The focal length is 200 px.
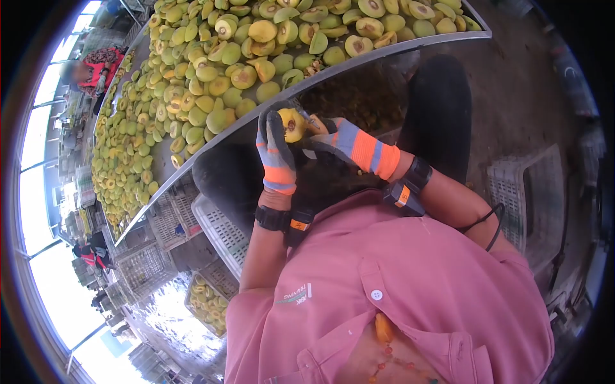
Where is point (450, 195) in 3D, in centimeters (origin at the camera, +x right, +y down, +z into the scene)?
(20.8, -1.2, 24.5)

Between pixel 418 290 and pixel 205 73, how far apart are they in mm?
581

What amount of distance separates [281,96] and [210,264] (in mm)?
982

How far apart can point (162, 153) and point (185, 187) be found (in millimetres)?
333

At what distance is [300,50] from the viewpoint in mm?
364

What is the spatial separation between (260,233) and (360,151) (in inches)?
8.59

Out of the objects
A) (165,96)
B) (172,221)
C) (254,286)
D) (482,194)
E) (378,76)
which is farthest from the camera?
(172,221)

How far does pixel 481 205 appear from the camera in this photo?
23.4 cm

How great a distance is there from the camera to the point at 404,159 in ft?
0.85

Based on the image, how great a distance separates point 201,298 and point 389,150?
117.5cm

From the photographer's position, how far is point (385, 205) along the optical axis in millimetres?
302

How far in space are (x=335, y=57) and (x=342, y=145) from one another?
228 mm

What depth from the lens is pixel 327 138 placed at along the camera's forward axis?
27.5cm

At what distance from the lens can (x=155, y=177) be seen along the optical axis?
64.8 cm

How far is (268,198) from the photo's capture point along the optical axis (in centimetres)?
31.3

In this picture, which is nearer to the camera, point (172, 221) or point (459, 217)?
point (459, 217)

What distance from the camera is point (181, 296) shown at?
5.178 ft

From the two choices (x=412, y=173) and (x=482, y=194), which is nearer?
(x=412, y=173)

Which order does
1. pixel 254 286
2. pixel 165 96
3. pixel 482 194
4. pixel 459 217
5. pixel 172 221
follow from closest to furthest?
pixel 459 217 → pixel 254 286 → pixel 165 96 → pixel 482 194 → pixel 172 221

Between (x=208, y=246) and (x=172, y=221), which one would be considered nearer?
(x=172, y=221)

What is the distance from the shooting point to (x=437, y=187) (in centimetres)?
25.2

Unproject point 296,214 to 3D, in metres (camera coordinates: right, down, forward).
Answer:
(-0.026, 0.018, 0.325)

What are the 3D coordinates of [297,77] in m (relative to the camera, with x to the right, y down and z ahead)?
(-0.031, -0.268, 0.359)
